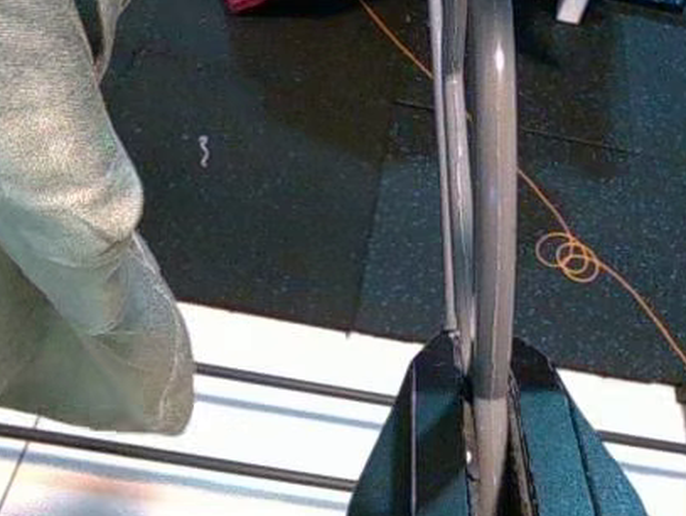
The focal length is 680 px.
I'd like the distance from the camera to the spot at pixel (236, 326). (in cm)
It's roughly 96.8 cm from the lens.
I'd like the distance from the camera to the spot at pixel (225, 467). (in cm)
It's roughly 78.8 cm from the lens.
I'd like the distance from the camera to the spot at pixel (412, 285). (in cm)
It's roughly 101.8 cm from the lens.
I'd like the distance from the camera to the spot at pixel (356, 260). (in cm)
It's roughly 103.6 cm from the lens.
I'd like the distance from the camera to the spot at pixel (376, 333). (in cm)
It's roughly 97.4 cm from the lens.
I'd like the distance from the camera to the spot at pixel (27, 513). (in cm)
It's roughly 84.1 cm from the lens.
